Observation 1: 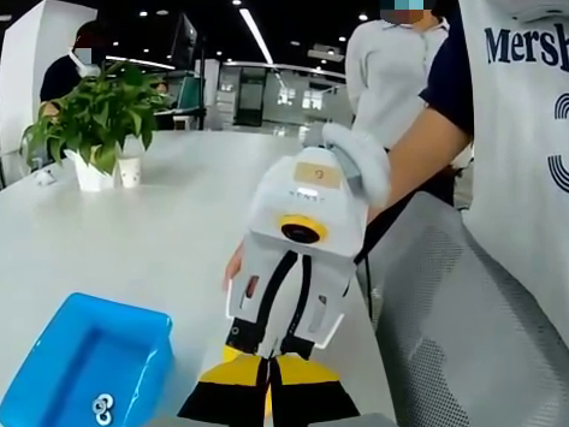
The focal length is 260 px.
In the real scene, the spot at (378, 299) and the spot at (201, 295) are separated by 24.0 cm, point to point.
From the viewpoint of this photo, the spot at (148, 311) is 19.0 cm away.
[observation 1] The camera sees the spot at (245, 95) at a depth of 544.2 cm.
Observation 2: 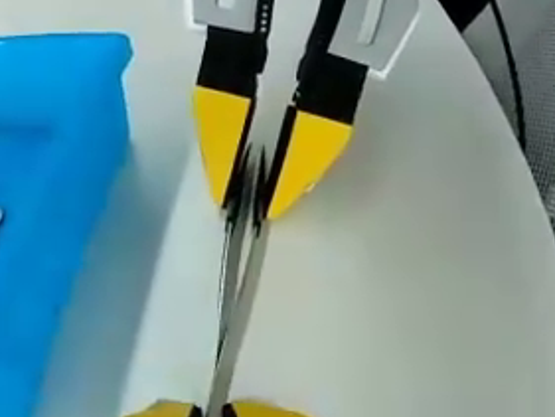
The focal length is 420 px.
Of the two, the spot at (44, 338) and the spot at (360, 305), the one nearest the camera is the spot at (44, 338).
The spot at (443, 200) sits 19.0 cm from the camera.
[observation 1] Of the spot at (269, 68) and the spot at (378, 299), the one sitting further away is the spot at (269, 68).
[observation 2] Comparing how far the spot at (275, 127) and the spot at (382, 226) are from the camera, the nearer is the spot at (382, 226).
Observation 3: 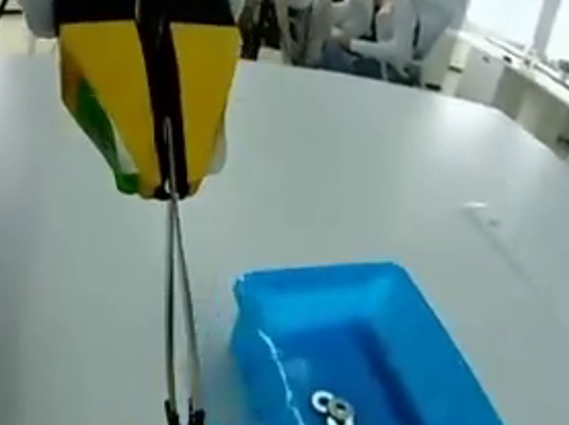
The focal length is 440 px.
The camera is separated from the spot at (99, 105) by 9.9 cm.
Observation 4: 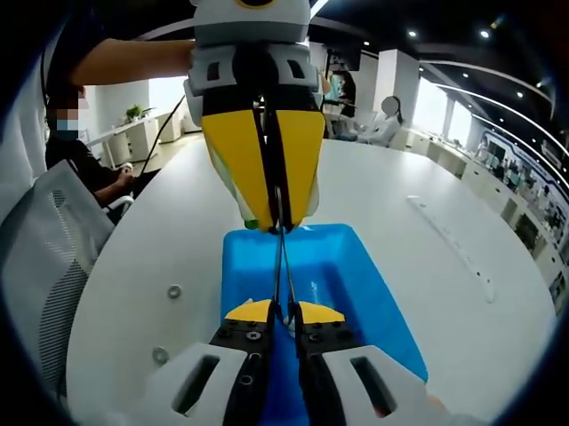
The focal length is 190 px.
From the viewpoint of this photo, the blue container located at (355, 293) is 15.7 cm away.
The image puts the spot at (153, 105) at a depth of 296.3 cm.
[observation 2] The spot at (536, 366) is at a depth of 14.2 cm.
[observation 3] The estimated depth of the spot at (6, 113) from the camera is 42.5 cm.
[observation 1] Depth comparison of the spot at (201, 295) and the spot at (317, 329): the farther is the spot at (201, 295).
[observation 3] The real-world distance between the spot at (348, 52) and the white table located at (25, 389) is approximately 227.8 cm.
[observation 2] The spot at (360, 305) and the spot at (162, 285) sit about 7.3 cm from each other.
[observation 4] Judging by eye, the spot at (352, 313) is 15.2 cm from the camera.
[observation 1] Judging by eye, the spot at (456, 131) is 28.8 cm from the camera.
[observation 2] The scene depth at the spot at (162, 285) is 14.5 cm.
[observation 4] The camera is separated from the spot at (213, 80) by 7.1 cm.
